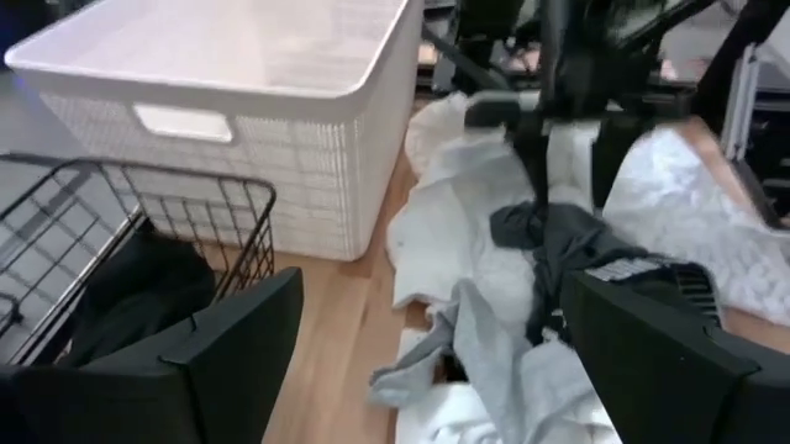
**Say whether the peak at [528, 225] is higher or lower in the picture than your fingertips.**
higher

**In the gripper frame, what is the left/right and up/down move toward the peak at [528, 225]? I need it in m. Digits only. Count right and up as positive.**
[0.123, -0.084]

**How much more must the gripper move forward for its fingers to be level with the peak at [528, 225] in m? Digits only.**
0.288

